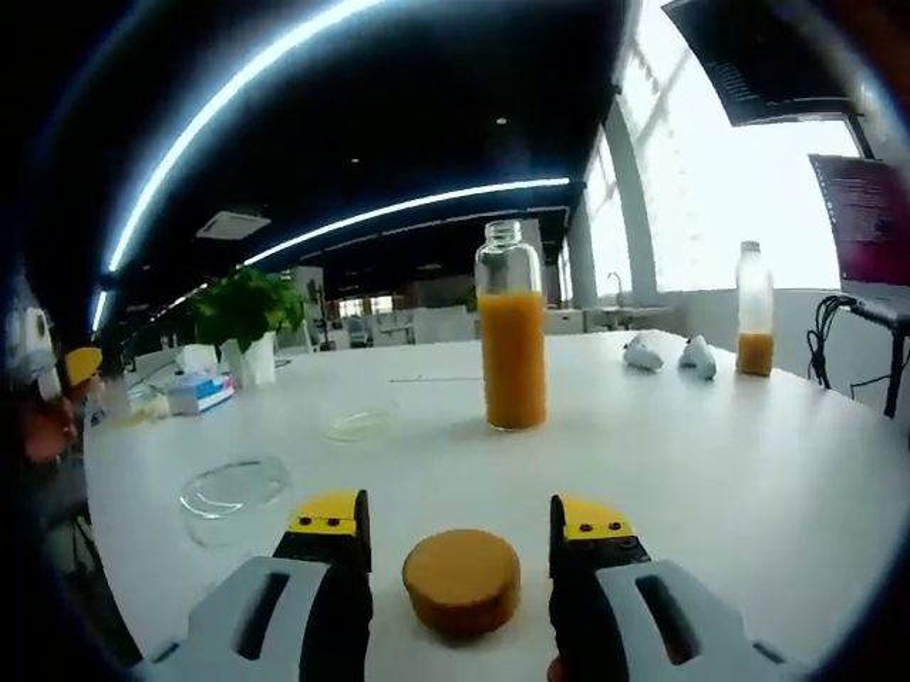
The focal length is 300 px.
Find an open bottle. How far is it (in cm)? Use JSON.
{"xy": [511, 344], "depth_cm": 28.5}
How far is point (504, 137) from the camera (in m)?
2.621
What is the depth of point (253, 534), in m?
0.135
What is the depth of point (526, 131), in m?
2.521
